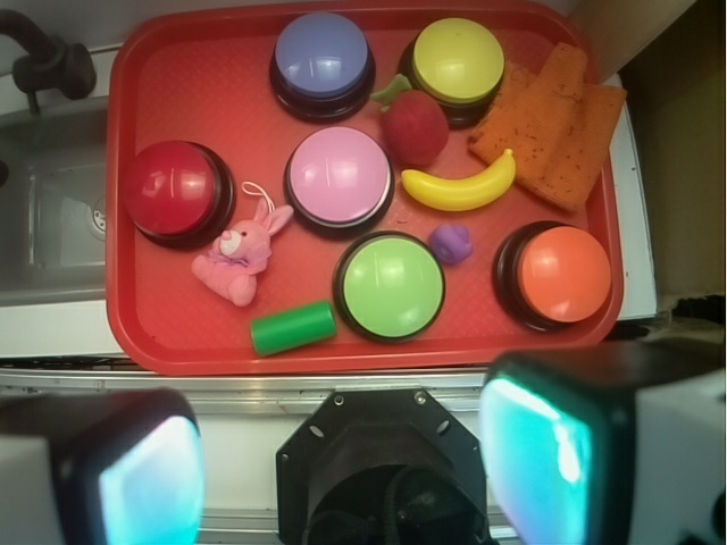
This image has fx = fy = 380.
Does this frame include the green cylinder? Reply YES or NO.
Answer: YES.
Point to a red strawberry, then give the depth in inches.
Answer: (412, 127), 11 inches
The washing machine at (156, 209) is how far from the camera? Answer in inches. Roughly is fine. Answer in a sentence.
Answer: No washing machine in view, so I can't say.
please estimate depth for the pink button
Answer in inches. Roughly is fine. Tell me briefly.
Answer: Estimated at 11 inches.
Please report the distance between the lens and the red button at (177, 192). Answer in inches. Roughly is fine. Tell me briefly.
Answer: Depth: 11 inches.
